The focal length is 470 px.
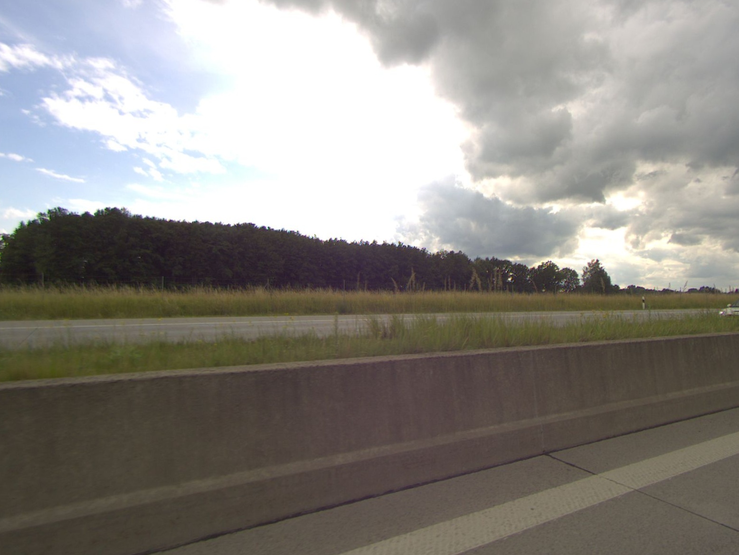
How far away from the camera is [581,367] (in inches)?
185

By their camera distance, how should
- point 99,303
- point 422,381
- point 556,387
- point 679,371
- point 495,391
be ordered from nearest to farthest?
point 422,381 → point 495,391 → point 556,387 → point 679,371 → point 99,303

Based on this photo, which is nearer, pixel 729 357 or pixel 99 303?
pixel 729 357

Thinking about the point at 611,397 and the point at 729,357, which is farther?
the point at 729,357

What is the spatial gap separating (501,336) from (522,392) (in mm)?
537

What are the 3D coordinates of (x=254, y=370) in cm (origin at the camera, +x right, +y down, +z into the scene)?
(-74, 57, 303)

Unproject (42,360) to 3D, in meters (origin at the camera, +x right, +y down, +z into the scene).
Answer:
(-2.16, 0.52, 3.12)

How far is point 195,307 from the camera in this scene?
23.5 metres

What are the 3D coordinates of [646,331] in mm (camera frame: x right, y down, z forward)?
(3481, 657, 5797)

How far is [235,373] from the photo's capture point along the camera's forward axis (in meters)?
2.95

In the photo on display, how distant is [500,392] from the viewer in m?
4.06

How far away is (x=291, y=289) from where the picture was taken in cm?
2715

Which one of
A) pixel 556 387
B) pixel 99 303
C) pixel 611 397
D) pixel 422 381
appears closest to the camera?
pixel 422 381

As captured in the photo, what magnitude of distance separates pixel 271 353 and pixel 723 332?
6151 millimetres

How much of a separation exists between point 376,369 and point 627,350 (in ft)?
10.7

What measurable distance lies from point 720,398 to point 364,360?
5300 millimetres

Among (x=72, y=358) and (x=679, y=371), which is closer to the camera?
(x=72, y=358)

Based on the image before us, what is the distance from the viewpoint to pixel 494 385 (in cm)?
404

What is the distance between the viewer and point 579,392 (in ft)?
15.1

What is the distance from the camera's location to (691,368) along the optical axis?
18.8 ft

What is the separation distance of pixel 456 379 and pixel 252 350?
166cm

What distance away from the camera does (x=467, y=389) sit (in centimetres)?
388

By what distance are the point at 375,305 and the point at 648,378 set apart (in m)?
24.0
